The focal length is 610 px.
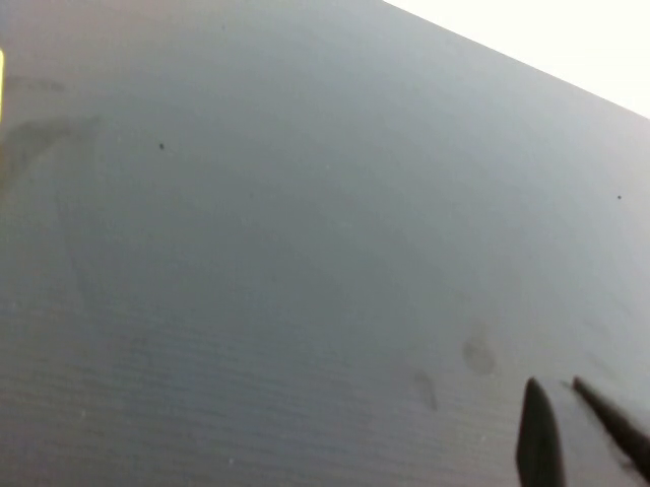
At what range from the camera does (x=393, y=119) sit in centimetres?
38.0

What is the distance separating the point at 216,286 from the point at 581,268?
8.61 inches

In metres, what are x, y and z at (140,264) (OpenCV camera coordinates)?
(-0.061, 0.005, 0.215)

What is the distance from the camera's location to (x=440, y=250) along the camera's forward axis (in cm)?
29.8

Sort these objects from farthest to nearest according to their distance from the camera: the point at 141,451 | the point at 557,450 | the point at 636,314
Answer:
the point at 636,314
the point at 141,451
the point at 557,450

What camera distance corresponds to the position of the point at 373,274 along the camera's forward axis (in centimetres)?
26.4

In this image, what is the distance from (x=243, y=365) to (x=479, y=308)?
124 millimetres

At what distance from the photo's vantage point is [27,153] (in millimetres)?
231

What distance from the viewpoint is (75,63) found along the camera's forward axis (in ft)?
0.93

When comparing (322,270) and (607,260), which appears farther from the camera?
(607,260)

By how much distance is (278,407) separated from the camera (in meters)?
0.20

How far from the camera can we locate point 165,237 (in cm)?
22.8

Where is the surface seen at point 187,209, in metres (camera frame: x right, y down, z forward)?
(-0.051, -0.016, 0.244)

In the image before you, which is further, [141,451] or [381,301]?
[381,301]

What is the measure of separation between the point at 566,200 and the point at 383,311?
21.0 cm

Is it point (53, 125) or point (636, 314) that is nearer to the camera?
point (53, 125)

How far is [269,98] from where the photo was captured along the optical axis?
0.33 metres

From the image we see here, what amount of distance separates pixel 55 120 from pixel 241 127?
86mm

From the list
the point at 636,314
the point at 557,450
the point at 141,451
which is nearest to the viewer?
the point at 557,450

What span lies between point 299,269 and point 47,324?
0.318ft

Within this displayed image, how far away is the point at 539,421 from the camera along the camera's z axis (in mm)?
99

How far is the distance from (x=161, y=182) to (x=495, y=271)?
0.17m

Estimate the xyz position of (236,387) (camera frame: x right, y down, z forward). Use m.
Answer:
(-0.026, 0.044, 0.195)
